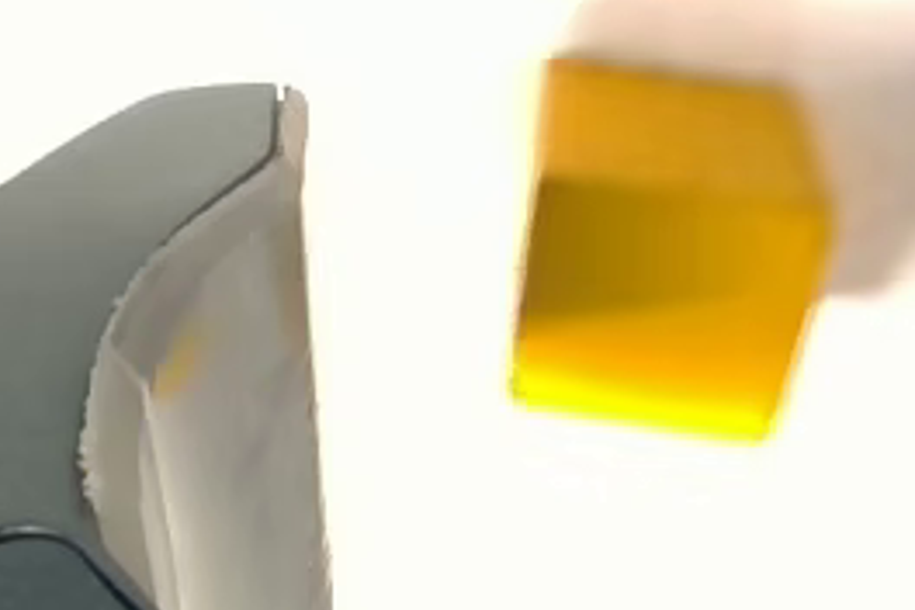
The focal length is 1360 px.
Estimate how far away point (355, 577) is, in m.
0.283
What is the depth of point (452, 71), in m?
0.221
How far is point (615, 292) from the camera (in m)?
0.188
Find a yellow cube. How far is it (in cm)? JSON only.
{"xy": [677, 233], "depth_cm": 18.2}
